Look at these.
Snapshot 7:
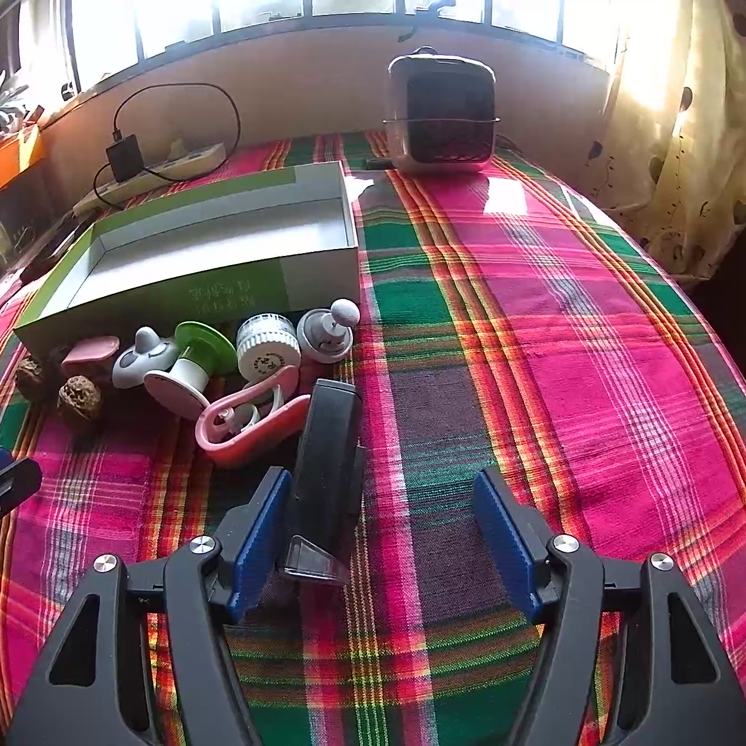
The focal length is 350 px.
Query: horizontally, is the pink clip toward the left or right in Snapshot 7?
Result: left
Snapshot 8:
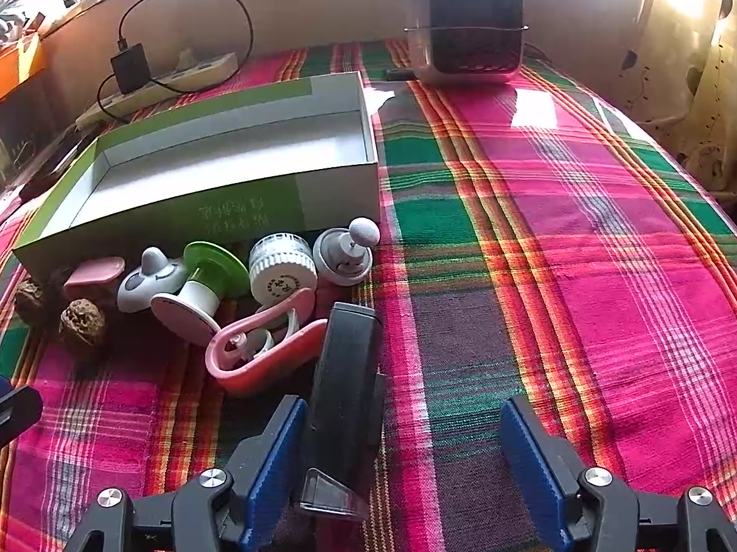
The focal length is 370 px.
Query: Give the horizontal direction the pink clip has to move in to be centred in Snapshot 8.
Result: right
